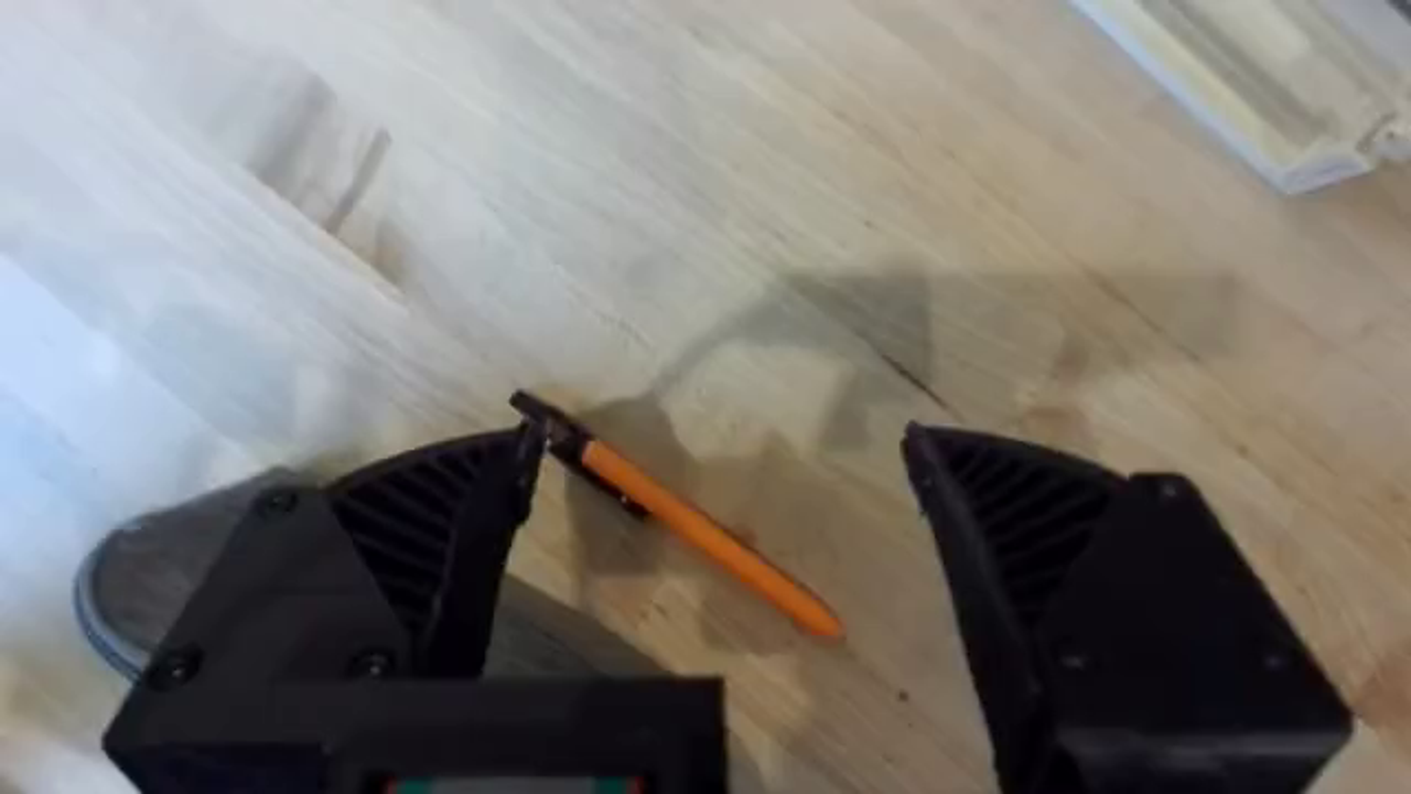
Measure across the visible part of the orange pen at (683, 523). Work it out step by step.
Real span ≈ 14.7 cm
Edge pixels: (512, 402), (841, 635)
Span in pixels = √((841 − 512)² + (635 − 402)²) = 403 px
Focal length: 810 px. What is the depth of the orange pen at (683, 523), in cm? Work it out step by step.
Distance from the camera = focal length × real span ÷ span in pixels = 810 × 14.7 ÷ 403 = 29.5 cm
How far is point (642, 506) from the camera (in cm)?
29.8
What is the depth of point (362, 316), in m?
0.312
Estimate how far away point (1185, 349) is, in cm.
27.7
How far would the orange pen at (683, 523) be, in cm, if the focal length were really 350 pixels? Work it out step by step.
Distance from the camera = focal length × real span ÷ span in pixels = 350 × 14.7 ÷ 403 = 12.8 cm
